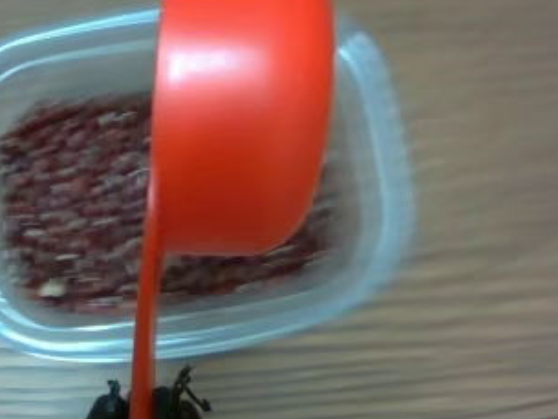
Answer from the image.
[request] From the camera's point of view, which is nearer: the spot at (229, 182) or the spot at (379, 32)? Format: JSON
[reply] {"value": "spot at (229, 182)"}
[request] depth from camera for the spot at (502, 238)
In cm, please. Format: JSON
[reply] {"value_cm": 30.2}
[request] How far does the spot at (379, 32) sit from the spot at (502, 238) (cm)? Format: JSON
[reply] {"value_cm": 11.4}
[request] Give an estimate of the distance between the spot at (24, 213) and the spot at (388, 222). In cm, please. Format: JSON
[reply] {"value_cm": 13.6}
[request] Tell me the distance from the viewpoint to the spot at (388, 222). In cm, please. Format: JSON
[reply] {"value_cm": 21.5}
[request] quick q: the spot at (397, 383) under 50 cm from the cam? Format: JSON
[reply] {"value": true}
